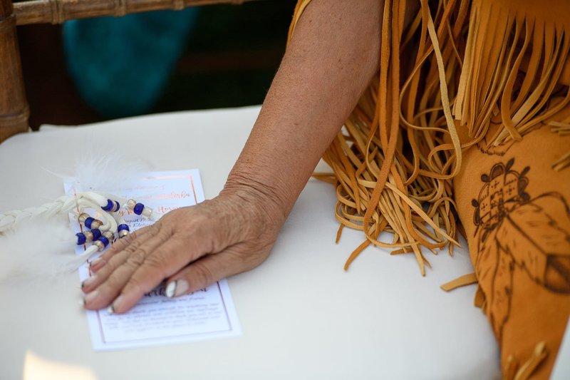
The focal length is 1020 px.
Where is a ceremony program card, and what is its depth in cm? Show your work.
Position in the image: (154, 303)
Opposite edges: (157, 172), (164, 343)
Apparent span = sqrt((164 - 157)**2 + (343 - 172)**2) = 171 px
Actual span ~ 14.3 cm
Distance from the camera = focal length * actual span / apparent span = 1020 * 14.3 / 171 = 85.3 cm
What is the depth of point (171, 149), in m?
1.045
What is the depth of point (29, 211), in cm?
91.8
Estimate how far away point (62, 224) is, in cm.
92.3
